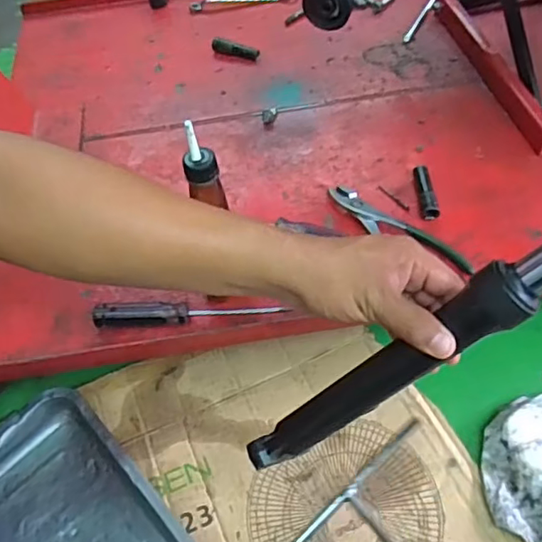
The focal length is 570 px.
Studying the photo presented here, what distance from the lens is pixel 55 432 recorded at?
702 millimetres

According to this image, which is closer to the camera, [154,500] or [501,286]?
[501,286]

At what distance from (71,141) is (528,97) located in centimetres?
63.8

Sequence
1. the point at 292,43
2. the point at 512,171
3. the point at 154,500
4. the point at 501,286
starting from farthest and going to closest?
the point at 292,43
the point at 512,171
the point at 154,500
the point at 501,286

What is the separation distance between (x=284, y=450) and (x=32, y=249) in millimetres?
270

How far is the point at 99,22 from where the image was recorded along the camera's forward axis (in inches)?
40.47

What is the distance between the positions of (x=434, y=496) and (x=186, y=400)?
318mm

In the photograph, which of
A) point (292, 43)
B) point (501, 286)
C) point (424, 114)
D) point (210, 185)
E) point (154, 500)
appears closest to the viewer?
point (501, 286)

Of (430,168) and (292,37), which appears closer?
(430,168)

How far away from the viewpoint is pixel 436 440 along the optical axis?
26.45 inches

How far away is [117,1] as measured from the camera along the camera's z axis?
1.05m

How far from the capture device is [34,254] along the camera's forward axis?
422 millimetres

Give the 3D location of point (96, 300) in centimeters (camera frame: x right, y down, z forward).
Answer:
(-20.6, 3.5, 67.3)

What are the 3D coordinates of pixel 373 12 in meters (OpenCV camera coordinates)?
(0.176, -0.445, 0.981)

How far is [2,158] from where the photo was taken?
40.4 centimetres

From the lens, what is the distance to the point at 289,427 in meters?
0.51

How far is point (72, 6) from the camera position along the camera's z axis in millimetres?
1052

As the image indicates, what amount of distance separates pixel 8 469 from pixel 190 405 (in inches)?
9.04

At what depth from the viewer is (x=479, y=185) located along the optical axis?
2.384 feet

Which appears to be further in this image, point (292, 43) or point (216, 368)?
point (292, 43)

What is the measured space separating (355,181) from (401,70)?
24.7cm

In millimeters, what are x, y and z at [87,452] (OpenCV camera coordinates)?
(-219, 217, 680)

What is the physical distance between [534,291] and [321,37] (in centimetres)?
70.3
